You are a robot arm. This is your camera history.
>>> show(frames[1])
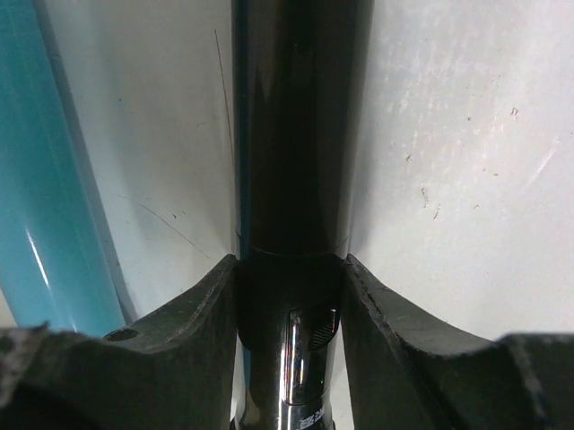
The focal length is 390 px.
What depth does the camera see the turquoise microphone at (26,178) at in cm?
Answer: about 11.1 cm
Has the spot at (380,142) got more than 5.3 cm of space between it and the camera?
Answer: yes
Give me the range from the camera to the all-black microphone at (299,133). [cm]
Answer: about 9.8 cm
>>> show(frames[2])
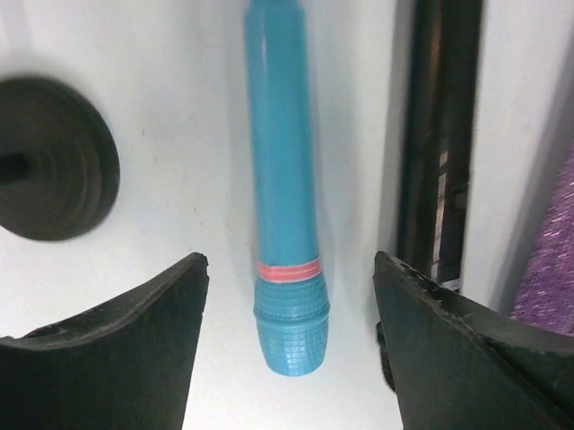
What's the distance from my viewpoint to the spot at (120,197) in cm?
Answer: about 25.8 cm
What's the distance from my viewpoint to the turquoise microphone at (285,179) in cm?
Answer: about 20.1 cm
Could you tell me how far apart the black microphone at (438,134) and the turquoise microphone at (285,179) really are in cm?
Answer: about 7.8 cm
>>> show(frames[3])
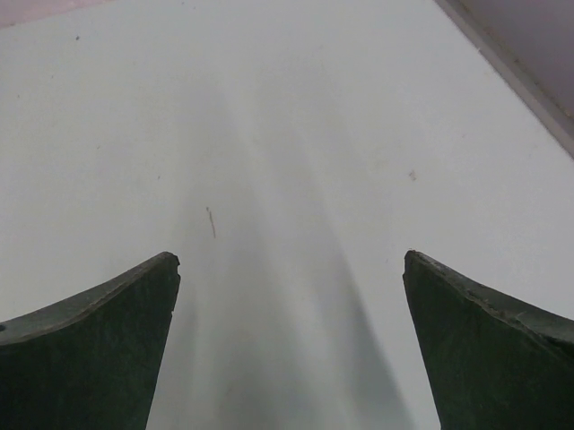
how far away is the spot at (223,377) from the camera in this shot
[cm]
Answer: about 21.0 cm
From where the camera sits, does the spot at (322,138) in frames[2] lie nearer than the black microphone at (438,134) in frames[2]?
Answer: no
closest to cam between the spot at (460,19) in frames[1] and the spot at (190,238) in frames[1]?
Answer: the spot at (460,19) in frames[1]
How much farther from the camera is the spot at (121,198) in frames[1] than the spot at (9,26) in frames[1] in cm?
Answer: about 4.9 cm
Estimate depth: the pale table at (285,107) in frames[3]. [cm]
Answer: about 31.1 cm
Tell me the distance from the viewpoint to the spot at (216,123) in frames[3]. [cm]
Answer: about 31.0 cm
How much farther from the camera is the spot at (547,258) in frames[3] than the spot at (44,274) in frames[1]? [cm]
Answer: 9.9 cm
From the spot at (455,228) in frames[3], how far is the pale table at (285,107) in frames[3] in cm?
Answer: about 16.0 cm
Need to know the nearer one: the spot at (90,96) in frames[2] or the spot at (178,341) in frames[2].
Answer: the spot at (178,341) in frames[2]
